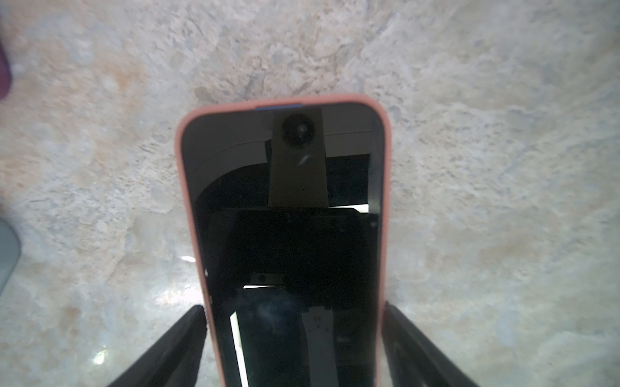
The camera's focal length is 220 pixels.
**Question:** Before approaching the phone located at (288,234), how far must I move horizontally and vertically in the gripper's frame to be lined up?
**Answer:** Move the gripper 0.1 cm left and 3.5 cm up.

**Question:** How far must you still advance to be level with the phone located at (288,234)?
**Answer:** 0.8 cm or so.

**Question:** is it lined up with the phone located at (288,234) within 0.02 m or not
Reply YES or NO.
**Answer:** NO

